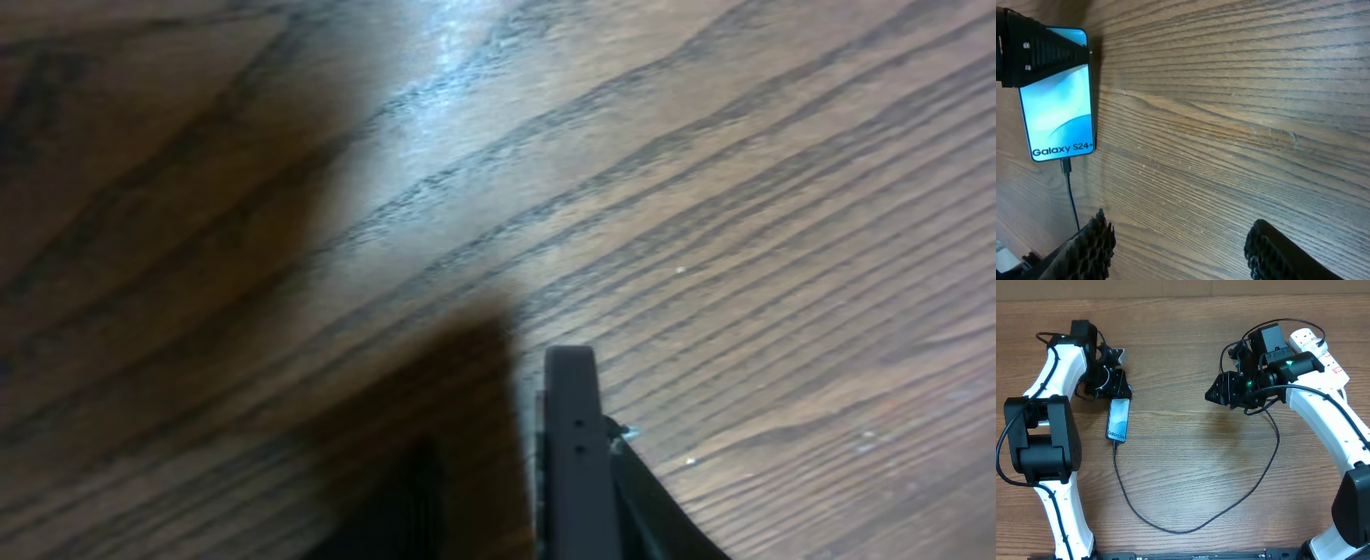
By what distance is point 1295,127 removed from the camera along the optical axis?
198 mm

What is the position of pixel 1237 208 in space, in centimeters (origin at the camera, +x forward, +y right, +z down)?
(24.0, 5.2, 6.5)

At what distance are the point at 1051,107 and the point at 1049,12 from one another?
15.4 centimetres

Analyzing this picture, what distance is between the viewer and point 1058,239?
1.486 ft

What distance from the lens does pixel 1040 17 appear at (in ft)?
1.21

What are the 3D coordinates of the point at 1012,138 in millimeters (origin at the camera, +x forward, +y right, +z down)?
(491, -330, -4)

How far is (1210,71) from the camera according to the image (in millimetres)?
231

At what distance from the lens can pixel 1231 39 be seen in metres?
0.21

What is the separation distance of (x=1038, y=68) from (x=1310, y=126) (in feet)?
0.83

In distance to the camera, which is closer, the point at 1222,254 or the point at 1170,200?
the point at 1222,254

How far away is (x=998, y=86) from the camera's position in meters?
0.49

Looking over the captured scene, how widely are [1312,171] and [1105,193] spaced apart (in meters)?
0.27

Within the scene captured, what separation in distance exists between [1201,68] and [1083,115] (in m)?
0.17

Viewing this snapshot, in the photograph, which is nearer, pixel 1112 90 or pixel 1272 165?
pixel 1272 165

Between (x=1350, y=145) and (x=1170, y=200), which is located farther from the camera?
(x=1170, y=200)

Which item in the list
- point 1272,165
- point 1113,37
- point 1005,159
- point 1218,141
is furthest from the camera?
point 1005,159

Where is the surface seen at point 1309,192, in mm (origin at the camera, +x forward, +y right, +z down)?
(200, 101, 42)

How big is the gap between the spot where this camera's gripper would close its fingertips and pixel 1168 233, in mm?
216

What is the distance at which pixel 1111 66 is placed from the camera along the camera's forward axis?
302mm

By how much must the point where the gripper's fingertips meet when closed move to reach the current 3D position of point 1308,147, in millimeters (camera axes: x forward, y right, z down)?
(100, 97, -28)

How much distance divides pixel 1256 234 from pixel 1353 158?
13.3 cm

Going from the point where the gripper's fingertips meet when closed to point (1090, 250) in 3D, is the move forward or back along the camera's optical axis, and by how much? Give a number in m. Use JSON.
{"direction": "back", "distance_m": 0.024}

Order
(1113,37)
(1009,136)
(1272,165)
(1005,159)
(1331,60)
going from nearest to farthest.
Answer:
(1331,60) < (1272,165) < (1113,37) < (1009,136) < (1005,159)

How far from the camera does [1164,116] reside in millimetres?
270

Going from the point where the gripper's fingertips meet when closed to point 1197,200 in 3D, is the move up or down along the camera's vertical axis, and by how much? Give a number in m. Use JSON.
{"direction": "down", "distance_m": 0.029}

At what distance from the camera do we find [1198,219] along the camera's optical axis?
268 millimetres

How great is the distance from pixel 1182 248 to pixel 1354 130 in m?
0.21
